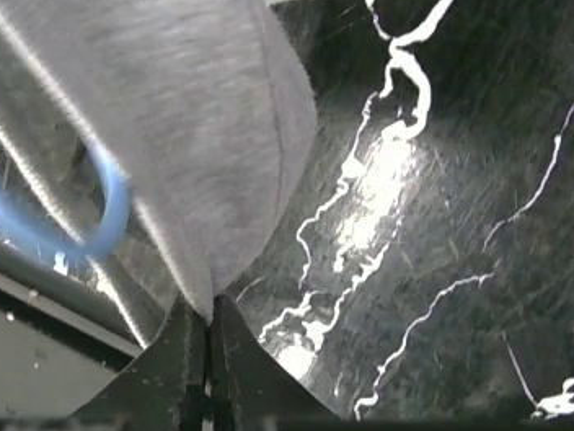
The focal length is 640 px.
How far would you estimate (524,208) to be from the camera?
211 mm

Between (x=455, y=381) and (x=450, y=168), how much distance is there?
84mm

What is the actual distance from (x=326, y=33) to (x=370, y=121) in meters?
0.031

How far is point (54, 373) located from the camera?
298mm

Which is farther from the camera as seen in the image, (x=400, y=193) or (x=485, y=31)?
(x=400, y=193)

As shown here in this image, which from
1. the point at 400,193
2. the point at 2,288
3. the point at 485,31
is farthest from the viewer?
the point at 2,288

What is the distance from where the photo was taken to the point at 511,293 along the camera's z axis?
0.224 m

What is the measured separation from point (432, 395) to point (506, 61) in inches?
4.98

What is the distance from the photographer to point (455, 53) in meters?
0.197

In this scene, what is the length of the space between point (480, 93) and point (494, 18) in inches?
0.86

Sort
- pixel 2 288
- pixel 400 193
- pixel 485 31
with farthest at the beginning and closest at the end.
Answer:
pixel 2 288 > pixel 400 193 > pixel 485 31

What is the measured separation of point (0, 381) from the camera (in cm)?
30.9

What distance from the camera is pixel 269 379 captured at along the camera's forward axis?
9.2cm

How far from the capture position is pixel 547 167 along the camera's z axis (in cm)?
20.4

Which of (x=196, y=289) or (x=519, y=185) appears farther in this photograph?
(x=519, y=185)

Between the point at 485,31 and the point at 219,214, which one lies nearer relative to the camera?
the point at 219,214

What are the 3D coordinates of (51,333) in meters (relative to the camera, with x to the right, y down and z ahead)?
(-0.111, 0.056, 0.291)

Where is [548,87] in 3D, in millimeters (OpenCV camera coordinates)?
(76, -37, 194)

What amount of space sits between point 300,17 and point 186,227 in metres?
0.103

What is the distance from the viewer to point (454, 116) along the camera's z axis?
8.05 inches

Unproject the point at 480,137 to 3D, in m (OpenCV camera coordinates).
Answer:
(0.059, -0.024, 0.205)

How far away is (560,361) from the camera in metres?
0.230

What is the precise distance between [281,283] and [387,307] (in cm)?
4.0
